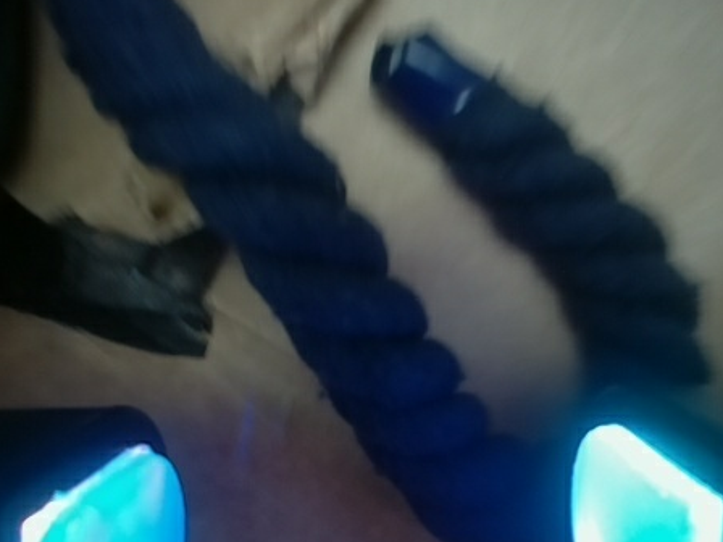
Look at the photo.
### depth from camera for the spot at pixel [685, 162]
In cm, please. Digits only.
8.6

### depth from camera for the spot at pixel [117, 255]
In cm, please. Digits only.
9.4

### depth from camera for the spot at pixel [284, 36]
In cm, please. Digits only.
8.9

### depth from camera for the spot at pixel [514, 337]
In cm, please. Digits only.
9.1

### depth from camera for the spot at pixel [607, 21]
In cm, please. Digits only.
8.5

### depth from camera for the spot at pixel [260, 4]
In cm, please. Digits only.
9.1

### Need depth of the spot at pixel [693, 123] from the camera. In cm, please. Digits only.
8.5

